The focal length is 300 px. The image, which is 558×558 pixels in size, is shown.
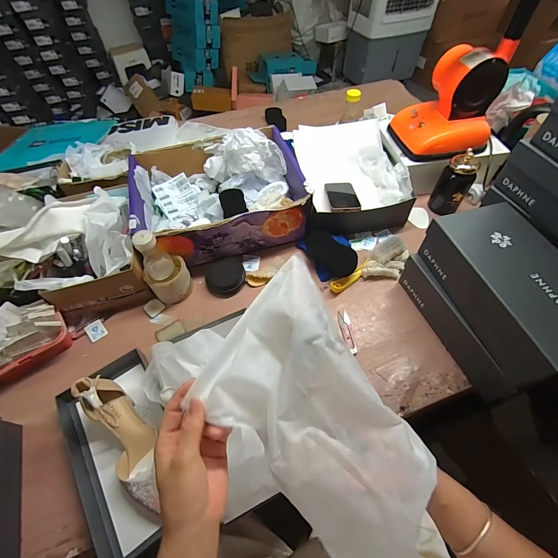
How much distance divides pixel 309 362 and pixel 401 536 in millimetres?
181

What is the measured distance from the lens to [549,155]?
0.50m

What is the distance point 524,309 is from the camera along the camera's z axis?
450 millimetres

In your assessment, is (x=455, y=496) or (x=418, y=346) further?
(x=418, y=346)

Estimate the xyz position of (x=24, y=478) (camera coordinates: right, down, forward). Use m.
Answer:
(-0.438, 0.342, 0.518)

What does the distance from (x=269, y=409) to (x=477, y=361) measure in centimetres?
43.4

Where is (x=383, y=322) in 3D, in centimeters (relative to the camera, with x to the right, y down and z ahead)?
(23.1, 9.7, 66.7)

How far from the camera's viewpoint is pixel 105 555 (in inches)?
17.10

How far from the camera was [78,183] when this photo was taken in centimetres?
80.3

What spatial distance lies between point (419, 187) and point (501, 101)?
288mm

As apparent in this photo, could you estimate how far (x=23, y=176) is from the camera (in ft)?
2.97

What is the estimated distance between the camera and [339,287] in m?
0.70

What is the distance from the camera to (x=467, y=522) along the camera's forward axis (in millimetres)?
309

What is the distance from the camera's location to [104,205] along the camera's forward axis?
66.3 centimetres

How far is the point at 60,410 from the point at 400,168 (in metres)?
0.92

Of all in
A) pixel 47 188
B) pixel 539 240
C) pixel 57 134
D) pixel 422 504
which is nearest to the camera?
pixel 422 504

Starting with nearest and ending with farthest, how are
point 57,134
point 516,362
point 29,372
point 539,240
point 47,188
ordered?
point 516,362
point 539,240
point 29,372
point 47,188
point 57,134

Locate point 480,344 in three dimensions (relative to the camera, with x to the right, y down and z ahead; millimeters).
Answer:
(353, 116, 529)

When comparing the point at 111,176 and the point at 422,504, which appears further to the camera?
the point at 111,176

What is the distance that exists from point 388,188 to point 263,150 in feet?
1.09

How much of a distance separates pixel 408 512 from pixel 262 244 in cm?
58.9

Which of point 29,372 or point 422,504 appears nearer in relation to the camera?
point 422,504

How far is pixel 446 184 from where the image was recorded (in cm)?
77.6
